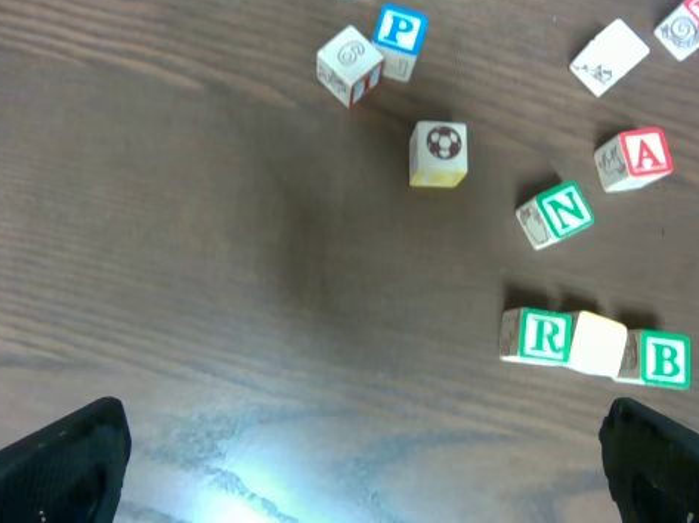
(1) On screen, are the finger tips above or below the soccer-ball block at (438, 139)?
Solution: The finger tips appear below the soccer-ball block at (438, 139) in the photo.
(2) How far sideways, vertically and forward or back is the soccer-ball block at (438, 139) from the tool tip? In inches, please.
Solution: I can touch the soccer-ball block at (438, 139) with my fingertips by moving 1.8 inches to the right, 0.4 inches up and 8.5 inches forward.
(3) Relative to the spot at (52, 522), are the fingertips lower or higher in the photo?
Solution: The fingertips are higher in the photo.
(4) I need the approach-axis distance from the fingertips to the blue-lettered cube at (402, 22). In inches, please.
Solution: The along-axis distance from the fingertips to the blue-lettered cube at (402, 22) works out to 10.2 inches.
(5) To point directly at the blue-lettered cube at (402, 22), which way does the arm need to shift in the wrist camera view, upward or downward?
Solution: For the jaws to point directly at the blue-lettered cube at (402, 22), the camera frame direction is up.
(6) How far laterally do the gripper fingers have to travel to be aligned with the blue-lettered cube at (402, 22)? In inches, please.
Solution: The TCP must translate sideways to align with the blue-lettered cube at (402, 22), by 1.0 inches to the right.
